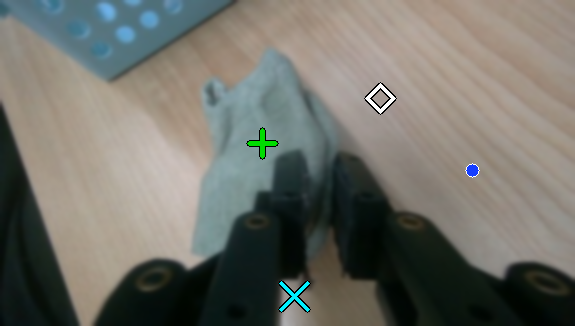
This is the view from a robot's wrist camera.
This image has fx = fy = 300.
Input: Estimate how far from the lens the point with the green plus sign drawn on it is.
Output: approximately 114 mm
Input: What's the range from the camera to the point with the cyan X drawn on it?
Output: approximately 125 mm
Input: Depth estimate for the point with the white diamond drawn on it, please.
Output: approximately 149 mm
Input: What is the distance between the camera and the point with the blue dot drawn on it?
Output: approximately 132 mm
